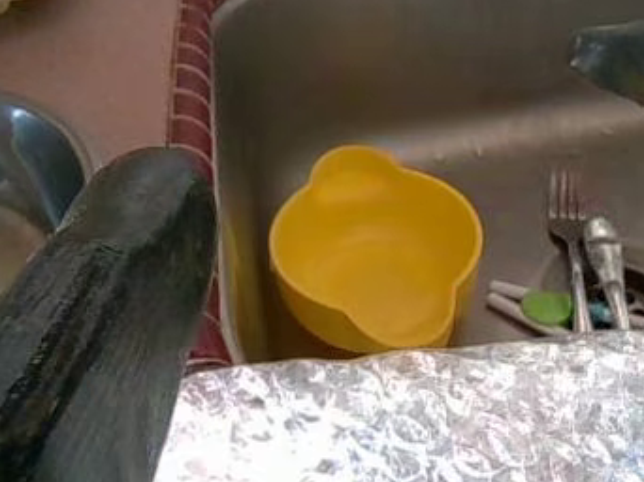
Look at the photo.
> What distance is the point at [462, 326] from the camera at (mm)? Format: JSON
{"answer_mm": 403}
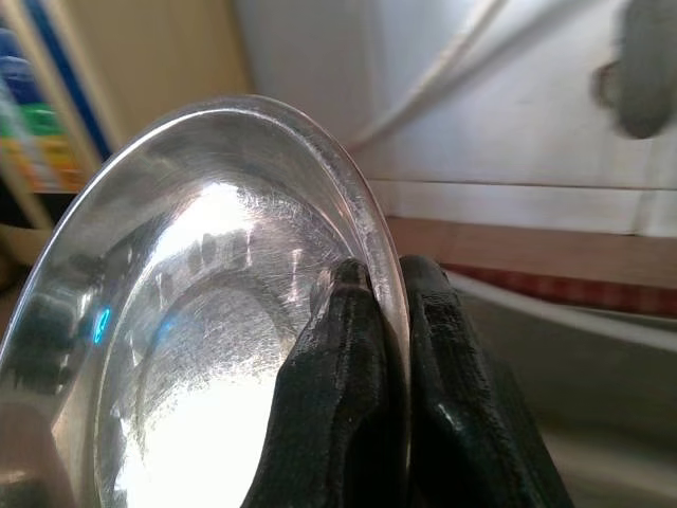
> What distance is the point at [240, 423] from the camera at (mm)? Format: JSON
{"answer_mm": 124}
